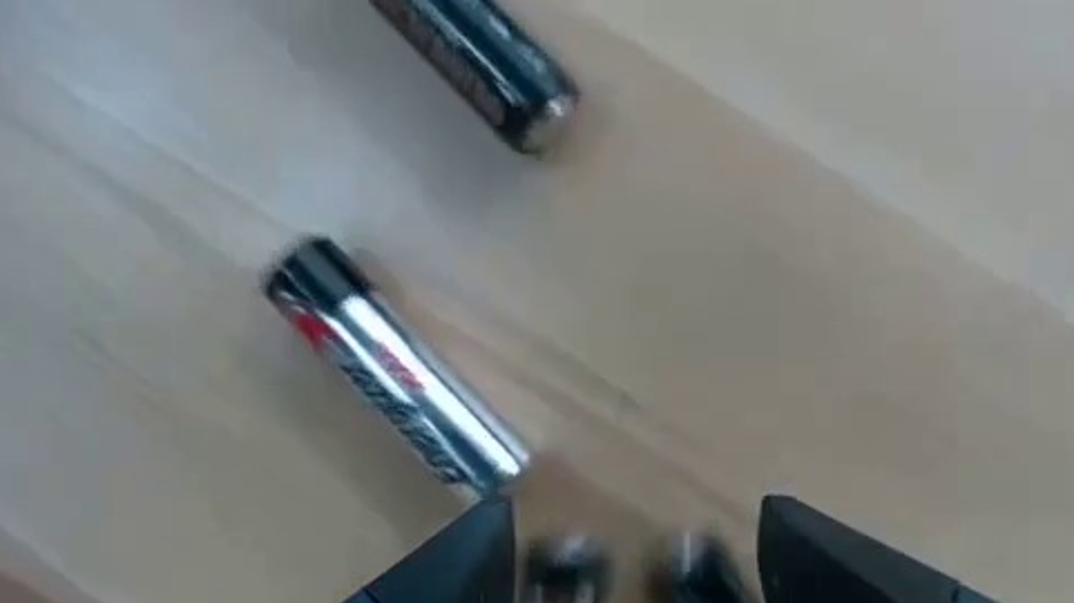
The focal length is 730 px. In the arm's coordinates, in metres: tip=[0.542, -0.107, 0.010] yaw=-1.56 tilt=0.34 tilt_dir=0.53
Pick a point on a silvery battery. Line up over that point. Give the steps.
Silvery battery: pixel (324, 298)
Where the gripper would land: (650, 510)
Offset right in the image ≈ -0.050 m
Offset up in the image ≈ 0.035 m
Image right, in the arm's axes = (cos(yaw), sin(yaw)) = (cos(-1.56), sin(-1.56)) = (0.011, -1.000)
Image up, in the arm's axes = (-sin(yaw), cos(yaw)) = (1.000, 0.011)
Move = offset right · image right + offset up · image up = -0.050 · (0.011, -1.000) + 0.035 · (1.000, 0.011) = (0.034, 0.050) m
New position = tip + move = (0.542, -0.107) + (0.034, 0.050) = (0.576, -0.057) m
Length of the move = √(0.034² + 0.050²) = 0.060 m
Lined up already (within 0.02 m)? 0.060 ≥ 0.02, so no
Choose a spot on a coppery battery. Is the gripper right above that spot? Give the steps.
Coppery battery: pixel (472, 43)
Where the gripper would land: (650, 510)
Offset right in the image ≈ -0.026 m
Offset up in the image ≈ 0.072 m
Image right, in the arm's axes = (cos(yaw), sin(yaw)) = (cos(-1.56), sin(-1.56)) = (0.011, -1.000)
Image up, in the arm's axes = (-sin(yaw), cos(yaw)) = (1.000, 0.011)
Move = offset right · image right + offset up · image up = -0.026 · (0.011, -1.000) + 0.072 · (1.000, 0.011) = (0.072, 0.027) m
New position = tip + move = (0.542, -0.107) + (0.072, 0.027) = (0.614, -0.080) m
Length of the move = √(0.072² + 0.027²) = 0.077 m
Lined up (within 0.02 m)? 0.077 ≥ 0.02, so no
